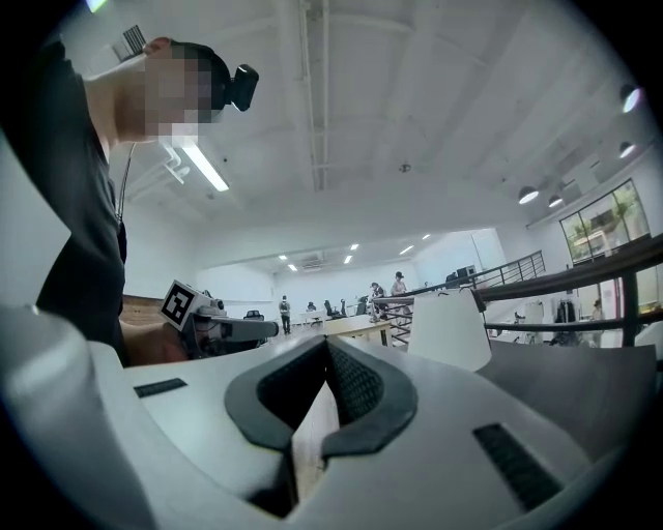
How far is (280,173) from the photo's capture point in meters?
2.627

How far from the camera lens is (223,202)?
9.111 ft

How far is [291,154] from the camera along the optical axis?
2.311 m

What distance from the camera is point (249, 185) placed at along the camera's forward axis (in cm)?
270.2

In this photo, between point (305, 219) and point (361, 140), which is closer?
point (361, 140)

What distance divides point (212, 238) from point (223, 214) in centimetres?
58.6

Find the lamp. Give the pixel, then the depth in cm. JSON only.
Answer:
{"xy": [448, 329], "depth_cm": 27.2}

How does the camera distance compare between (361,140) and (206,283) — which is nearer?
(361,140)

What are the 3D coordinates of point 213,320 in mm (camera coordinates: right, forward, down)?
(-165, 183, 83)

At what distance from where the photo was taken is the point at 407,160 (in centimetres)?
287.6

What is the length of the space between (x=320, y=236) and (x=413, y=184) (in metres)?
2.727

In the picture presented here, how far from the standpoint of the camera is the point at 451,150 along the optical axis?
8.221ft

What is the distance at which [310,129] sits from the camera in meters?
1.863

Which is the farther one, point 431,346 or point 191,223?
point 191,223

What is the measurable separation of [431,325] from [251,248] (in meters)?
3.244

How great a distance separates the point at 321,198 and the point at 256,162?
4.875 feet

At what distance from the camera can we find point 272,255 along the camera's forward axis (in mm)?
2970

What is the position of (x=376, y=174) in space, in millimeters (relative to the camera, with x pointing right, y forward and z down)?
(1033, 3206, -1994)
